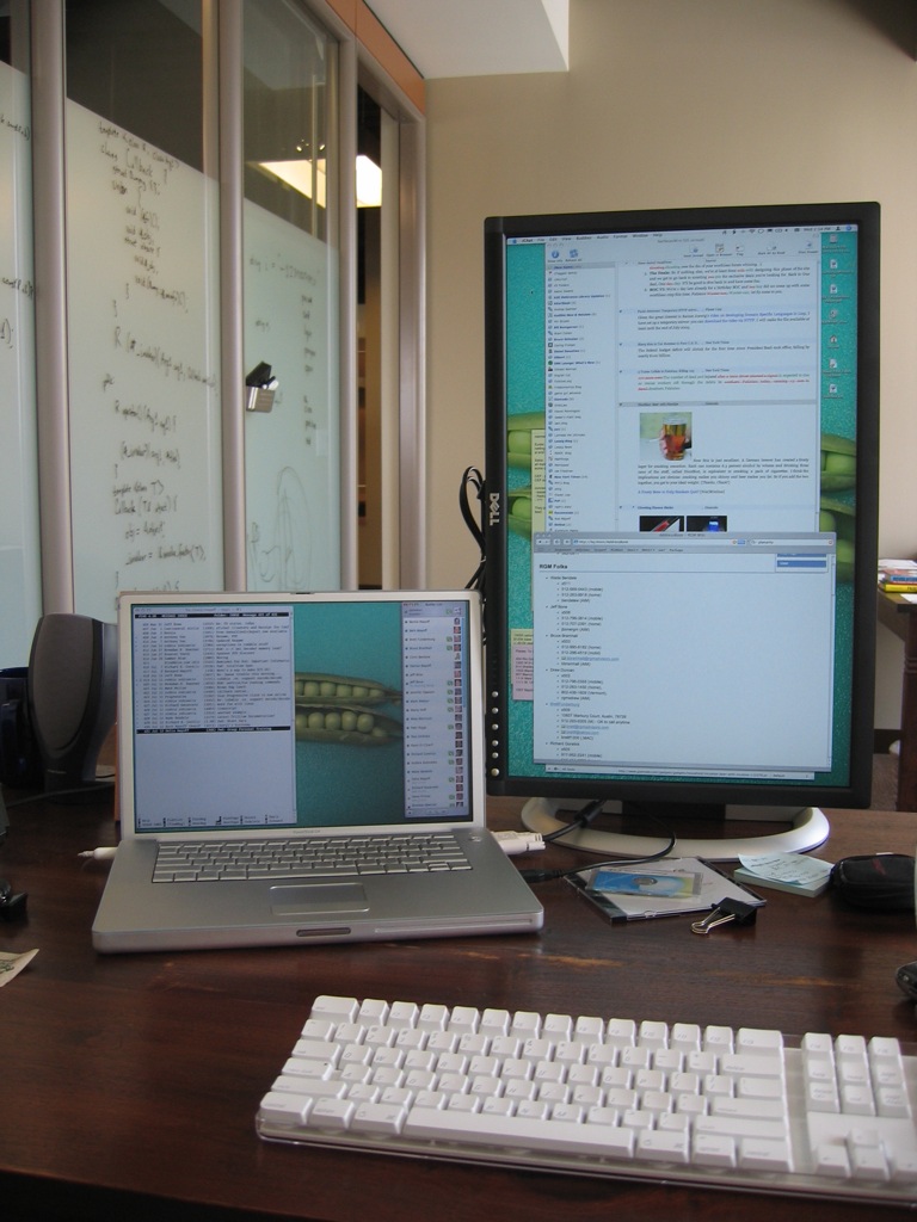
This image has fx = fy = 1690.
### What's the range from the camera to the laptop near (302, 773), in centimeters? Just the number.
153.6

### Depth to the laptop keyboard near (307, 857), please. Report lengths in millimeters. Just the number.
1485

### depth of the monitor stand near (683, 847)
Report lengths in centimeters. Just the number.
158.2

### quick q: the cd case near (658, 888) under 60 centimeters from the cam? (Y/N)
N.

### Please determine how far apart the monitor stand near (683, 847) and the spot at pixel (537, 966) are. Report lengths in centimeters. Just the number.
29.9

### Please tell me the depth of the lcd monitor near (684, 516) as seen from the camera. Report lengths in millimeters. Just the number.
1587

